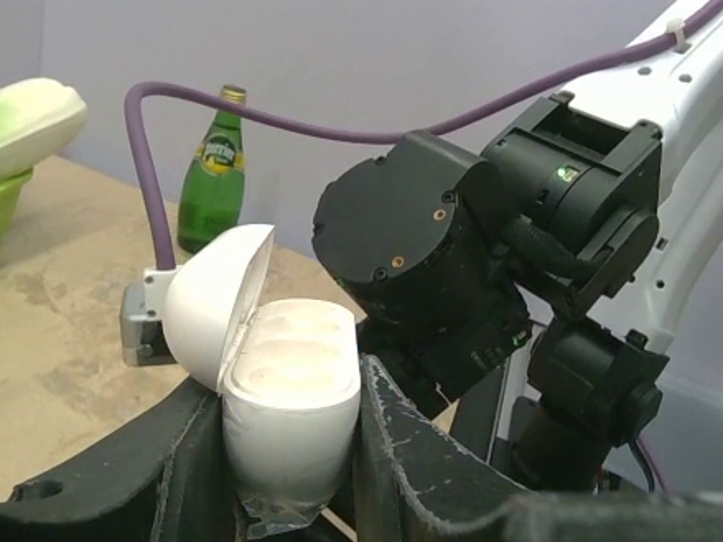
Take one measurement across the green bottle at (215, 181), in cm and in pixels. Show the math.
True size ≈ 6.4 cm
Endpoints: (183, 181), (242, 181)
Size in the image = 242 − 183 = 59 px
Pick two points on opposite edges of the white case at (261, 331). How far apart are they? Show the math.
True size ≈ 5.1 cm
Endpoints: (217, 239), (336, 488)
Size in the image = √((336 − 217)² + (488 − 239)²) = 276 px
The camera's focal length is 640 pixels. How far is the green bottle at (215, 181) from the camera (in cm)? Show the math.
Depth = focal length × true size ÷ size in the image = 640 × 6.4 ÷ 59 = 69.4 cm
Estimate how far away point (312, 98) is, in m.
0.788
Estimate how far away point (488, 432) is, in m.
0.573
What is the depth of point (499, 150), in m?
0.304
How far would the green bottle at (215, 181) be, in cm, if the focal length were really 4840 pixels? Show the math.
Depth = focal length × true size ÷ size in the image = 4840 × 6.4 ÷ 59 = 525.0 cm
